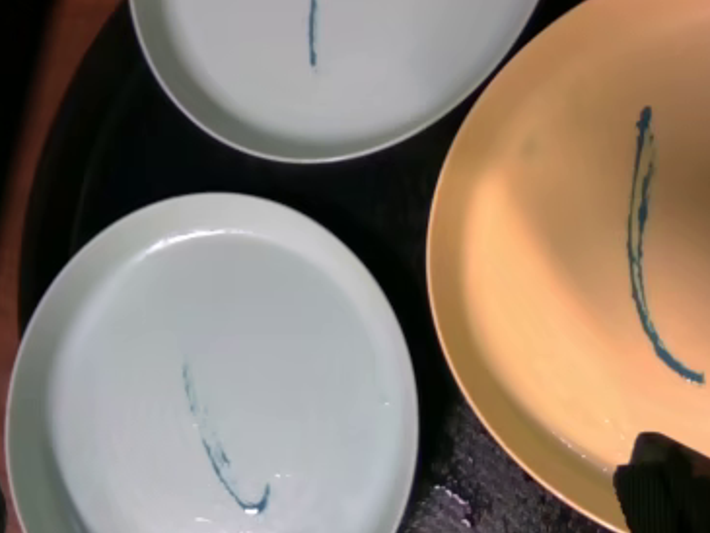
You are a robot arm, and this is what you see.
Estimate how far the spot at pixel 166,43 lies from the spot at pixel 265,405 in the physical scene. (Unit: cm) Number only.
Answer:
16.7
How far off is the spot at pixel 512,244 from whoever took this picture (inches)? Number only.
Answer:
9.2
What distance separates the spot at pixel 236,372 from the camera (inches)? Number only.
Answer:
10.4
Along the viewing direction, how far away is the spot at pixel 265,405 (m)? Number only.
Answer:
0.258
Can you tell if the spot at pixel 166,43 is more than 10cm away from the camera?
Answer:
Yep
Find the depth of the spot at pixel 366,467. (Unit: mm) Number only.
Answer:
241
